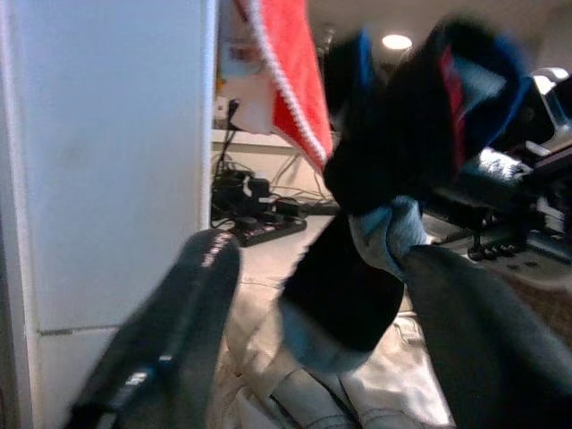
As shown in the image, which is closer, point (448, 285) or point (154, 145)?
point (448, 285)

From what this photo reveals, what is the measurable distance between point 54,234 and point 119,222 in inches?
1.77

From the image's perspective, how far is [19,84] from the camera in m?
0.227

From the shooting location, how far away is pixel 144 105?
25.7 cm

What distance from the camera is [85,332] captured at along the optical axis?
0.297 metres

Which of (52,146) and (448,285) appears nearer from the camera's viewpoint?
(448,285)

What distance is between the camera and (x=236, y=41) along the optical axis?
0.444 meters

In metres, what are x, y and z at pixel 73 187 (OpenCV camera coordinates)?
(-0.155, -0.020, 0.259)

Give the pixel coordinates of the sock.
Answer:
(394, 170)

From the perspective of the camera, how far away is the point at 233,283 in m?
0.088

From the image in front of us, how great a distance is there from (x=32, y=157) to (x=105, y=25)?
10.1 cm

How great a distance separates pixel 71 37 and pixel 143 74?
0.046 metres

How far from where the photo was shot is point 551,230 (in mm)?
138

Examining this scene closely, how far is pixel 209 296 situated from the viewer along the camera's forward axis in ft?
0.235

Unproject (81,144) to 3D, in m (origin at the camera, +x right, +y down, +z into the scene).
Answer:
(-0.145, -0.049, 0.251)

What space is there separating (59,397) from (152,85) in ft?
0.886

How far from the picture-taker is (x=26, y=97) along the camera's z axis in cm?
23.1
